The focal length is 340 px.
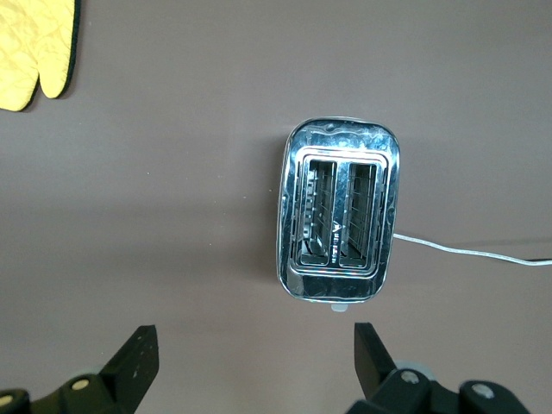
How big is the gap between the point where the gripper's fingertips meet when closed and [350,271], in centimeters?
31.3

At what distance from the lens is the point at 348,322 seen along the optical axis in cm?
65.5

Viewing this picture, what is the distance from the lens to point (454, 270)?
2.113 ft

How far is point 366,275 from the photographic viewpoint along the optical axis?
45.5 cm

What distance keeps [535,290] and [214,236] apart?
2.086 feet

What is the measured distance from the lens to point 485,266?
644mm

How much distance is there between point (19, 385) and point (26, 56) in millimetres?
629

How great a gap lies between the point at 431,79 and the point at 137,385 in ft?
2.140

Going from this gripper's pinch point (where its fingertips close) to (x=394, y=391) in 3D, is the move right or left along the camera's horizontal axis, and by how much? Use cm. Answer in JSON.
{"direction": "right", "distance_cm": 4.6}

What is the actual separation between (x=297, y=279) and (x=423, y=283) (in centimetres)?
32.4

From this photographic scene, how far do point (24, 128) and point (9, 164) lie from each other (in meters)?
0.073

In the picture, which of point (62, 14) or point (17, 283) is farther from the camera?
point (17, 283)

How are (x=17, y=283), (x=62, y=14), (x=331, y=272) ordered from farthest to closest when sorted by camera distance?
(x=17, y=283)
(x=62, y=14)
(x=331, y=272)

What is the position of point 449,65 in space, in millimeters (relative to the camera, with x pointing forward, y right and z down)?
(599, 311, -258)

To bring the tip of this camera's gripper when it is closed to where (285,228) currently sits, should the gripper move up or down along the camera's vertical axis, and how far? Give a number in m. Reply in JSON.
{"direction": "up", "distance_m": 0.032}

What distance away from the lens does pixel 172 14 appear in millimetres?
584

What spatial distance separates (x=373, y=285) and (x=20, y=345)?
69.0cm

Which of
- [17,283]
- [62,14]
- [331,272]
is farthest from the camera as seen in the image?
[17,283]

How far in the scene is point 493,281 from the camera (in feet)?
2.124

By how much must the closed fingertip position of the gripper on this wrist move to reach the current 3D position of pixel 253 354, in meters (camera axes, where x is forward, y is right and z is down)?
(0.498, -0.039, 0.232)

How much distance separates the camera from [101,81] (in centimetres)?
59.6

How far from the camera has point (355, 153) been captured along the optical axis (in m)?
0.431

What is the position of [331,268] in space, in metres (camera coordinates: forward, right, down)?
(0.456, 0.073, 0.082)

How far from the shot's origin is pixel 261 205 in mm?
625

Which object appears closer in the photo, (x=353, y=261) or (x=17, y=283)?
(x=353, y=261)

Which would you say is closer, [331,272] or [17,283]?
[331,272]

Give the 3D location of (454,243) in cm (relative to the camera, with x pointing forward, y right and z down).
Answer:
(63.8, 34.0, 6.8)
